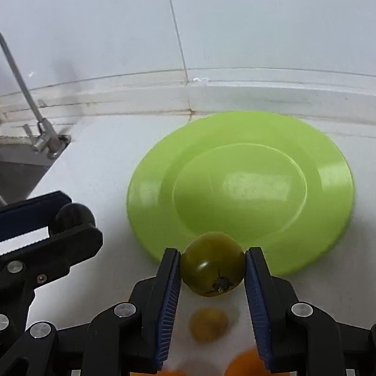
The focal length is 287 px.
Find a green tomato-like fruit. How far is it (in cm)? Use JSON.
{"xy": [213, 265], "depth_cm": 10.8}
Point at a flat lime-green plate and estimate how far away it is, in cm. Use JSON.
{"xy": [241, 184], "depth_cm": 28.4}
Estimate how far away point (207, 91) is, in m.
0.371
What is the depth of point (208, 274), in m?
0.108
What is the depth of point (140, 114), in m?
0.424
